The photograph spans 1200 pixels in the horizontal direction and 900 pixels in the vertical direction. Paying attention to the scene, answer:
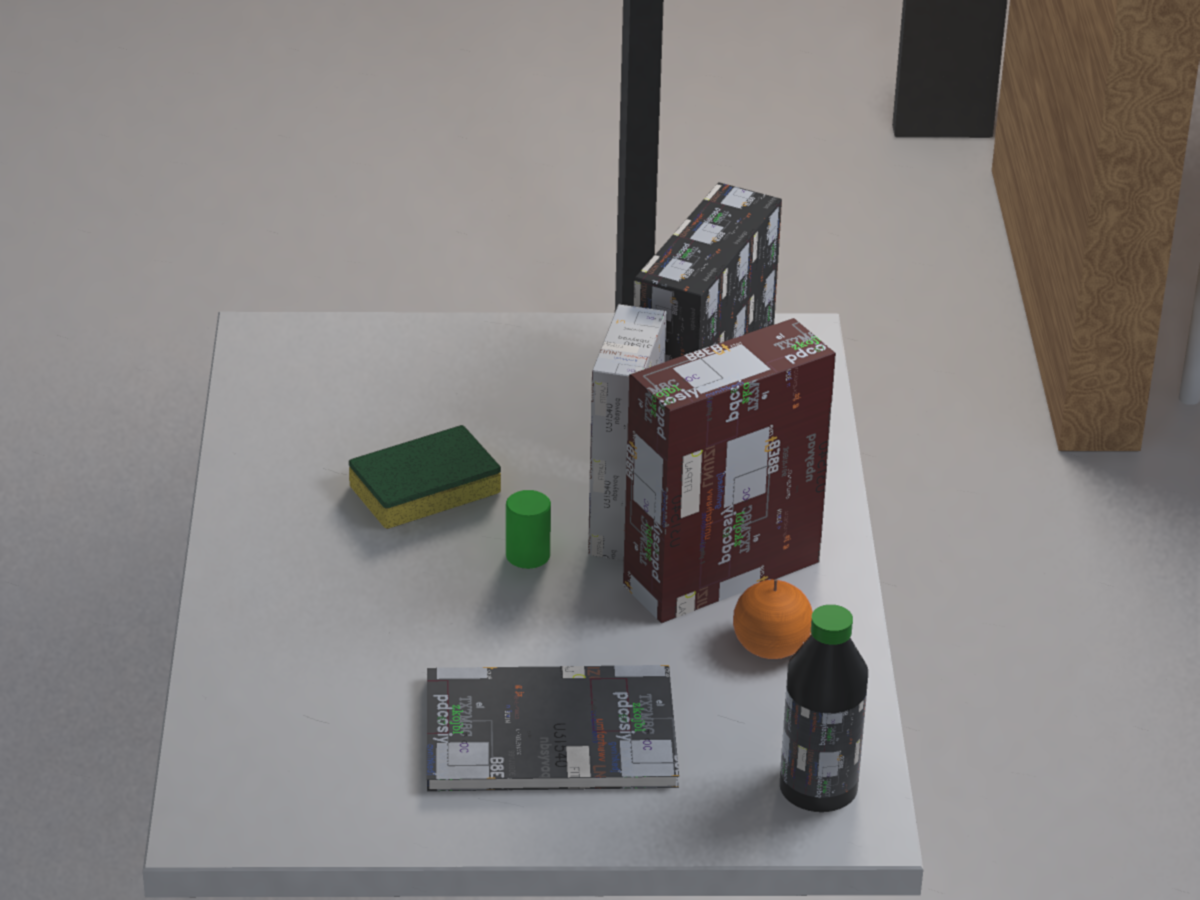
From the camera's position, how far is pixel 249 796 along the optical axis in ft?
7.643

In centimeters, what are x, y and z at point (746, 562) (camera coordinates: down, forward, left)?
(9.1, 251.9, -11.8)

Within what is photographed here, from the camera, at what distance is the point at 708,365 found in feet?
7.964

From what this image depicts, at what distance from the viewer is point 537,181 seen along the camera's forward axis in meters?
4.615

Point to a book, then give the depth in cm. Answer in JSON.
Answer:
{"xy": [550, 728], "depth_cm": 237.9}

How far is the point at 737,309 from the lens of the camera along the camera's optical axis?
8.579ft

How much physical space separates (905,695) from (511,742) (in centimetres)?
139.5

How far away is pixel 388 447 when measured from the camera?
8.664 feet

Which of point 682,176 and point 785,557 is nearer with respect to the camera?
point 785,557

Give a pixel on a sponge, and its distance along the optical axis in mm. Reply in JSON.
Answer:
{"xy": [424, 476], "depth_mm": 2609}

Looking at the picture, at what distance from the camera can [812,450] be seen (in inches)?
98.09

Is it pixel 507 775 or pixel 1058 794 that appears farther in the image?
pixel 1058 794

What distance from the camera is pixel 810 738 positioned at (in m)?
2.288

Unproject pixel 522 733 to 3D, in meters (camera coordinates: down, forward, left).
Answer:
(0.215, 2.374, 0.059)

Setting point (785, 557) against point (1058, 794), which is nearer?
point (785, 557)

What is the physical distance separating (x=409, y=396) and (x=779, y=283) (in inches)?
67.64

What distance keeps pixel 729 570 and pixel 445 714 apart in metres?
0.275

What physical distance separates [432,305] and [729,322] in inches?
69.83

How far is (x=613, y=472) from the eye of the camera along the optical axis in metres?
2.516
